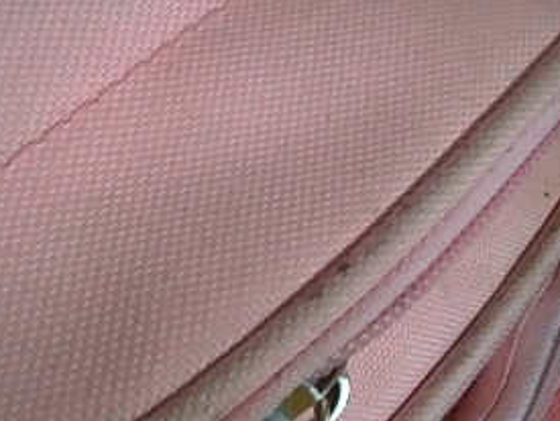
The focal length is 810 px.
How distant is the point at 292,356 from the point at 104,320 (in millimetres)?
19

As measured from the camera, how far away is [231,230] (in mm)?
84

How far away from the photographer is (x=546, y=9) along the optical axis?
0.102 m

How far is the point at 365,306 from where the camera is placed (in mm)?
86

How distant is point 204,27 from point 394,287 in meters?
0.035

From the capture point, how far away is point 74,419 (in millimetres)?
76

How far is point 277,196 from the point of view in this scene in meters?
0.087

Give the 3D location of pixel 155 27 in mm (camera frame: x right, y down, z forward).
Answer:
(-13, -19, 85)

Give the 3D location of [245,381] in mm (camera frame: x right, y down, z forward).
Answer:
(-3, 17, 80)

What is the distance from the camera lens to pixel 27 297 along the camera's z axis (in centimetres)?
7.8

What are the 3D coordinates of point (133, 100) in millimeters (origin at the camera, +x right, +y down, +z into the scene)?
(-15, -11, 85)

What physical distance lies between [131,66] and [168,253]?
20 millimetres

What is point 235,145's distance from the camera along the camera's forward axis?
0.087m

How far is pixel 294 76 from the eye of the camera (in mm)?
90

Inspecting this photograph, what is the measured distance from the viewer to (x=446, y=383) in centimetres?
12.0
